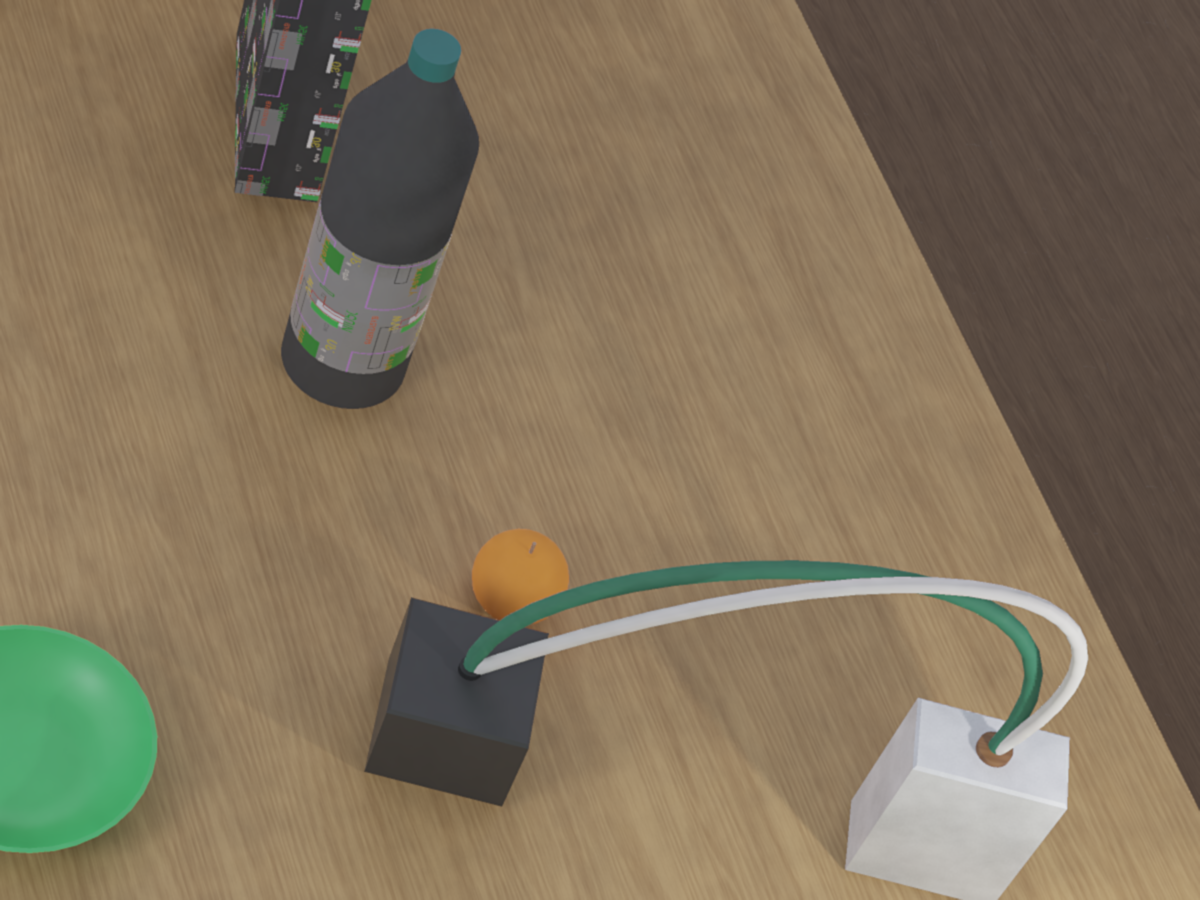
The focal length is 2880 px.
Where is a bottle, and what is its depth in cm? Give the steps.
Location: (382, 229)
Edges: (321, 196), (449, 238)
Size in pixels = sqrt((449 - 321)^2 + (238 - 196)^2) = 135 px
True size: about 8.6 cm
Depth = focal length * true size / size in pixels = 2880 * 8.6 / 135 = 183.5 cm
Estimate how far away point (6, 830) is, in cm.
170.9
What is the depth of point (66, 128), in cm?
205.6
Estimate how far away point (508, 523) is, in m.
1.948
